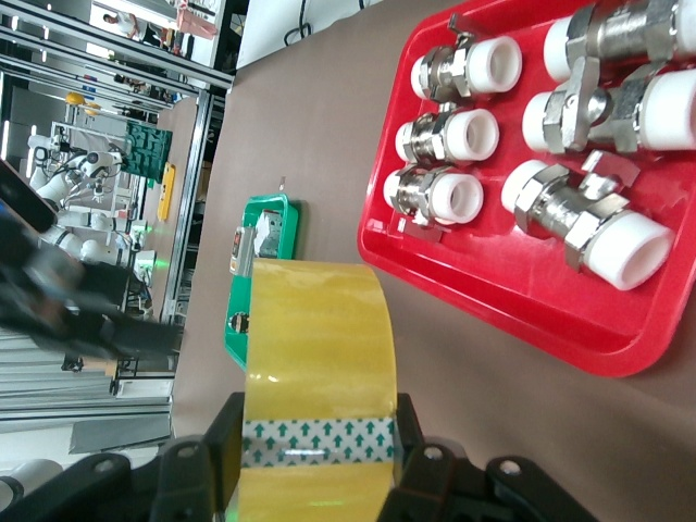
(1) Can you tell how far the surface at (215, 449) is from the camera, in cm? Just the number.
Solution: 12.0
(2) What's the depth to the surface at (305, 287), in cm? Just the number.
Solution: 15.8
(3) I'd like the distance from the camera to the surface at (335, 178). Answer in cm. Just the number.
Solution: 63.5
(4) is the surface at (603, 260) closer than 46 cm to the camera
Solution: Yes.
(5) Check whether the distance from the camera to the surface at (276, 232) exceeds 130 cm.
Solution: No.
